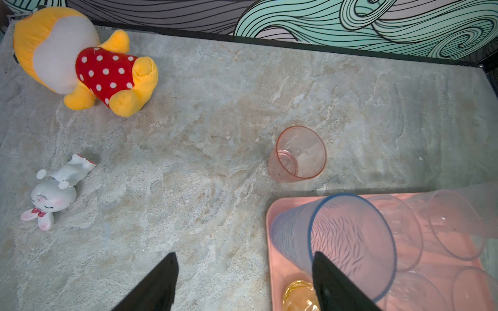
[request] to reach the yellow plush toy at (80, 61) the gripper should move how much each direction in its frame
I need it in inches. Roughly is fine. Reply in plain English.
[reply] To get to the yellow plush toy at (80, 61): 9 in left, 4 in up and 9 in forward.
[request] For alignment with the white rabbit toy at (53, 194), what lateral step should the arm take, in inches? Roughly is fine. Reply in plain English.
[reply] About 10 in left.
[request] distance from camera to the white rabbit toy at (53, 194), in inches? Roughly is fine. Reply in plain English.
[reply] I'd say 9 in.
